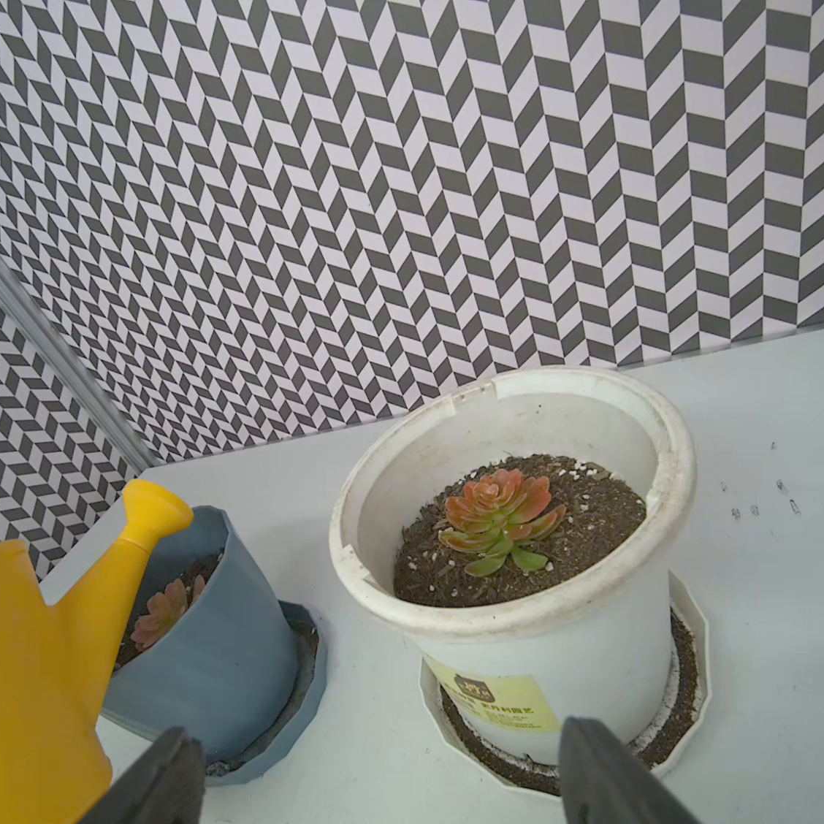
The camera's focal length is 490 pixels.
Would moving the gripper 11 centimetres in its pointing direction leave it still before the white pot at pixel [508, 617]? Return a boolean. false
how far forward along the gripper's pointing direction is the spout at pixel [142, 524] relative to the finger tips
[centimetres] 18.1 centimetres
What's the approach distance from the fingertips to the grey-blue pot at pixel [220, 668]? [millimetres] 152 millimetres
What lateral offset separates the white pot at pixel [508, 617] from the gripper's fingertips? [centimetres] right by 5.7 centimetres
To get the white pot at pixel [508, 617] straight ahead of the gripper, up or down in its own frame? down
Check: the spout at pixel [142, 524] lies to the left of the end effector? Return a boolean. true
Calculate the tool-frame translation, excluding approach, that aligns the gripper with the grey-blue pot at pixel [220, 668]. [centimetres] left by 7.9 centimetres, then down by 15.6 centimetres
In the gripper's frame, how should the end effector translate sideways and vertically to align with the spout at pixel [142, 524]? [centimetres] left by 12.3 centimetres, then down by 7.7 centimetres
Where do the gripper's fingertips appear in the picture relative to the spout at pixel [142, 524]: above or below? below
